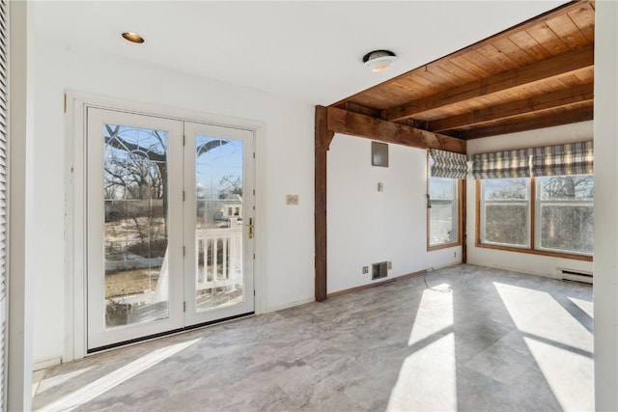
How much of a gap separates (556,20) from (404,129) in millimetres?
2563

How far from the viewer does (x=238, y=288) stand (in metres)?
3.19

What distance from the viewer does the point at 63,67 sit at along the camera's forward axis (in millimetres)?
2305

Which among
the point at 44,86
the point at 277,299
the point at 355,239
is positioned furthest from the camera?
the point at 355,239

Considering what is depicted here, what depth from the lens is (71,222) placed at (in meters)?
2.34

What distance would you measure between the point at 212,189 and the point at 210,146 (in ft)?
1.44

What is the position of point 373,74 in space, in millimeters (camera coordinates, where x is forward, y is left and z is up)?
(2814, -612, 1251)

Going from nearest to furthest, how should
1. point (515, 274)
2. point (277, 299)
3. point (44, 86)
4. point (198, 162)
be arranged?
1. point (44, 86)
2. point (198, 162)
3. point (277, 299)
4. point (515, 274)

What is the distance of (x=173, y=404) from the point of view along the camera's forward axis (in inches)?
72.4

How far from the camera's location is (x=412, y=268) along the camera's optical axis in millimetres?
4996

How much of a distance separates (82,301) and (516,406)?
3.18 m

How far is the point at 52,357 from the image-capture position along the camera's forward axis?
2268mm

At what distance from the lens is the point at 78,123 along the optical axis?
2369mm

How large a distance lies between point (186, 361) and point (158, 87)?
7.77 ft

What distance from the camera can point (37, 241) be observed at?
7.25 feet

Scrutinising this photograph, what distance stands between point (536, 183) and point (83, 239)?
6355 mm

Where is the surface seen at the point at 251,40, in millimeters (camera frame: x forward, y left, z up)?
(2221, 432, 1248)

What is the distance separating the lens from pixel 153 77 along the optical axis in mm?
2660

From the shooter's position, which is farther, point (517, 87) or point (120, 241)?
point (517, 87)

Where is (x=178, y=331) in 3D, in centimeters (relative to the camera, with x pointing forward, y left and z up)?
(281, 124, -119)

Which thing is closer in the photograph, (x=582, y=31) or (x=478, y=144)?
(x=582, y=31)

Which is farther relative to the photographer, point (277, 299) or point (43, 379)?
point (277, 299)

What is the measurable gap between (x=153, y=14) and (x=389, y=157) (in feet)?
11.9
